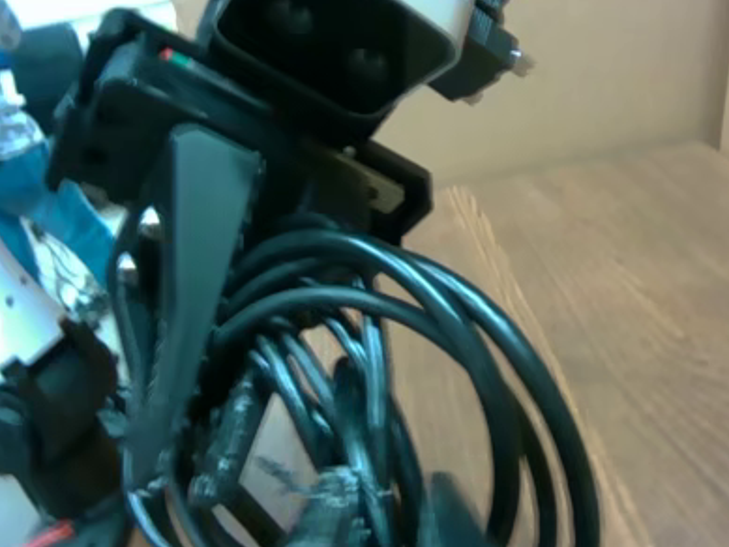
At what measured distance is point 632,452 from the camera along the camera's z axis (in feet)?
1.456

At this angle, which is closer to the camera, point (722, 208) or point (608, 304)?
point (608, 304)

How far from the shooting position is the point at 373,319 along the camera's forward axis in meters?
0.119

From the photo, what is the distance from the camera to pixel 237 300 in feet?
0.449

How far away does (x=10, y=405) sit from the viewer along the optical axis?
0.398 meters

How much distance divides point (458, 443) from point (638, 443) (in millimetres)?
138

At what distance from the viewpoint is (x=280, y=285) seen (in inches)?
5.32

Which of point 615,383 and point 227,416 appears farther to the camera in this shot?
point 615,383

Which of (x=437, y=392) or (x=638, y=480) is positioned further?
(x=437, y=392)

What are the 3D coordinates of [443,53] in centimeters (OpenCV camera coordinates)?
(1.6, -4.4, 12.2)

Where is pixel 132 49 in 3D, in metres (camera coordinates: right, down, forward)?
(-0.056, -0.054, 0.151)

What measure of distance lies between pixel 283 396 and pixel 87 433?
369 millimetres

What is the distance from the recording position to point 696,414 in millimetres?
462

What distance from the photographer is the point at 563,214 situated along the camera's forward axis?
81.2 cm

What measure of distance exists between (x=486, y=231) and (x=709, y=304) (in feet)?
0.991

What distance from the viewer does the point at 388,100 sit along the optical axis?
5.60 inches

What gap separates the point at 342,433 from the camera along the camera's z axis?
111mm

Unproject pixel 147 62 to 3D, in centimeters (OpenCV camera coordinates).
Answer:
(-5.2, -5.1, 15.0)

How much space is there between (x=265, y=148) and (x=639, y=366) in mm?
471

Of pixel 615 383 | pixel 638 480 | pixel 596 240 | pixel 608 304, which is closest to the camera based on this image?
pixel 638 480

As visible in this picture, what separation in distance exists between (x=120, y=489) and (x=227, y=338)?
1.296 feet

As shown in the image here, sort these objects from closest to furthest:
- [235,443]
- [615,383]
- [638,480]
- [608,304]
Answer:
[235,443], [638,480], [615,383], [608,304]

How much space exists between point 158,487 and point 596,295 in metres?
0.581
